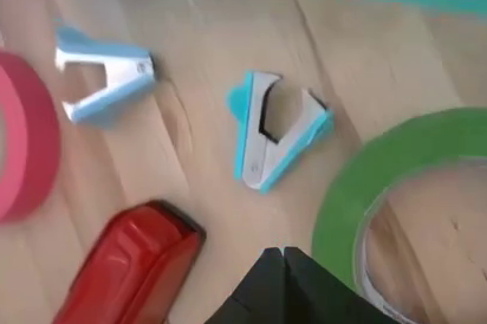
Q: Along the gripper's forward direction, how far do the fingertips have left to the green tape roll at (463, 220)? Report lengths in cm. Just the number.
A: 5.9
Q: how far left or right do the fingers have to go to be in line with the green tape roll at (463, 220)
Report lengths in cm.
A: 8.5 to the right
